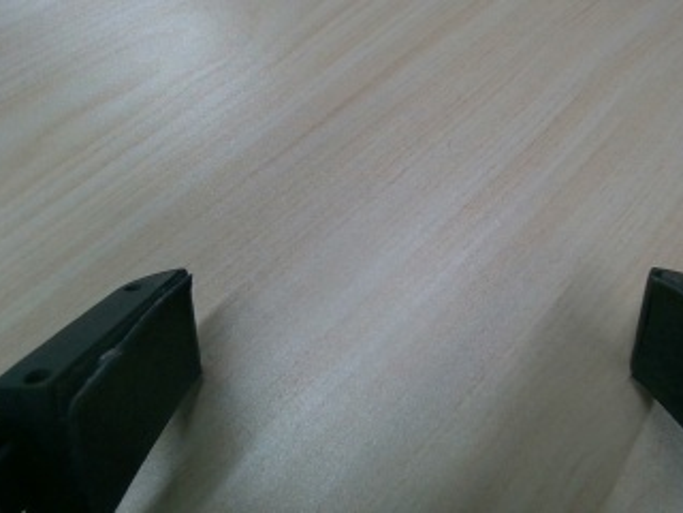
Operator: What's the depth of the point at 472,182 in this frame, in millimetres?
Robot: roughly 125 mm
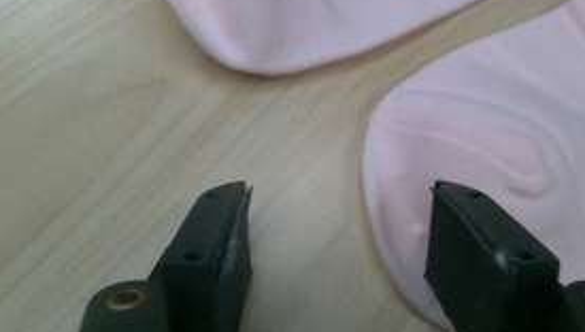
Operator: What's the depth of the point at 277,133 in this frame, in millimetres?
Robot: roughly 129 mm
